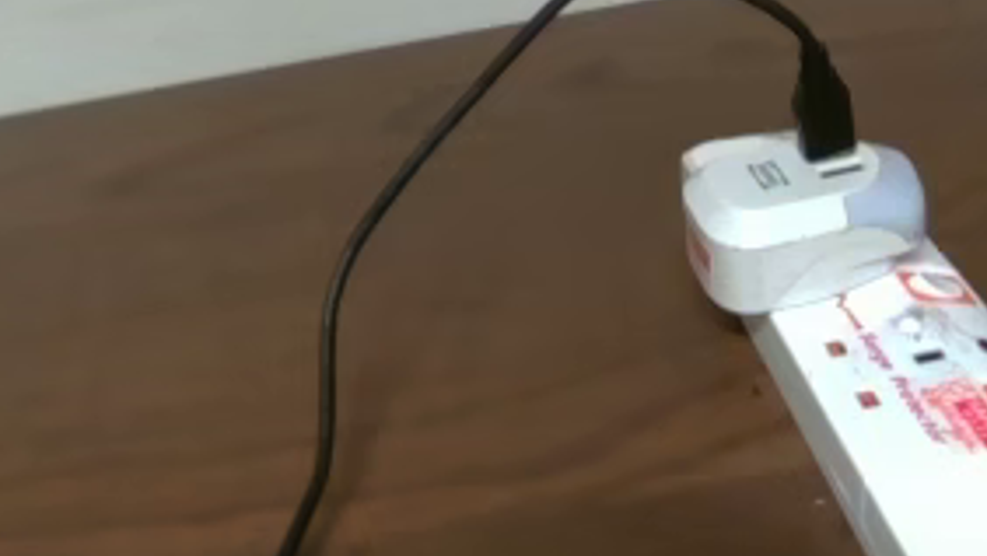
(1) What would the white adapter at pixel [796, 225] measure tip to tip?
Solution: 0.071 m
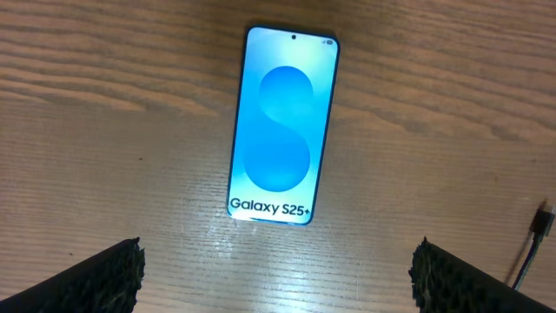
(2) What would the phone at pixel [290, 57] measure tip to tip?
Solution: 0.155 m
